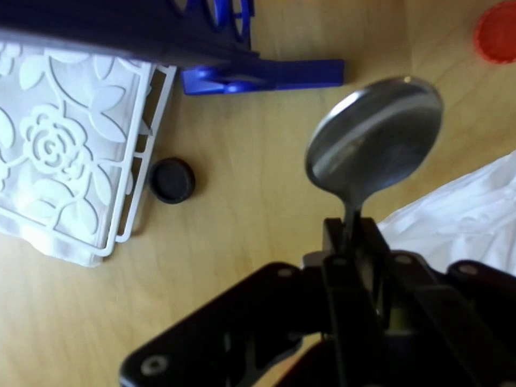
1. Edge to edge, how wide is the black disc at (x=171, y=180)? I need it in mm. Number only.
32
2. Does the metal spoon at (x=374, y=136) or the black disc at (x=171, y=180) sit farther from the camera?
black disc
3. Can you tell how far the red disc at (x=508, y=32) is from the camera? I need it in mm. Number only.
215
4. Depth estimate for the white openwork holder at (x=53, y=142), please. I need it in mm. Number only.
244
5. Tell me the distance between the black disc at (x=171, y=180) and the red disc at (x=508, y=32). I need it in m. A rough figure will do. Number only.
0.22
